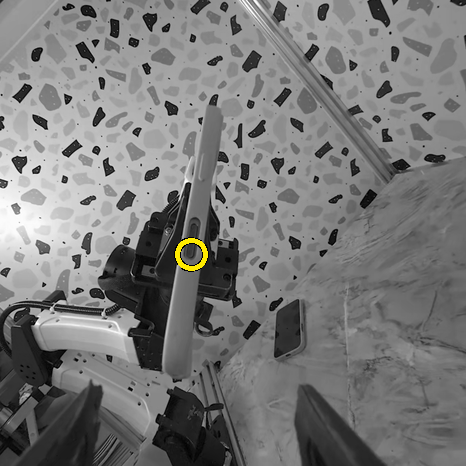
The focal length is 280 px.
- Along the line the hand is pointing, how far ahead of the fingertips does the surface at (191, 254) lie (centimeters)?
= 5.7
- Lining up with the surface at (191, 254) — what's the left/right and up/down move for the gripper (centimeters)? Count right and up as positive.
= [-0.2, 2.1]
